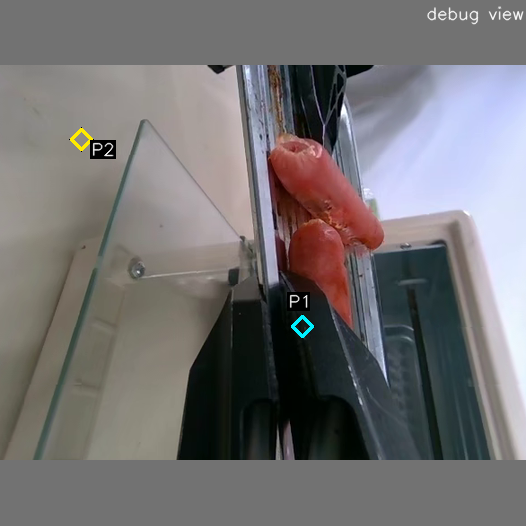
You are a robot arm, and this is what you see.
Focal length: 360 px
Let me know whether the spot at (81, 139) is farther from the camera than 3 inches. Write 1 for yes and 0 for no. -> 1
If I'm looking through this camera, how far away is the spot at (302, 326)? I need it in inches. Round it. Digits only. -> 3
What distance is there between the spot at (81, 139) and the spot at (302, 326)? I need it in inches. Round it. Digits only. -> 7
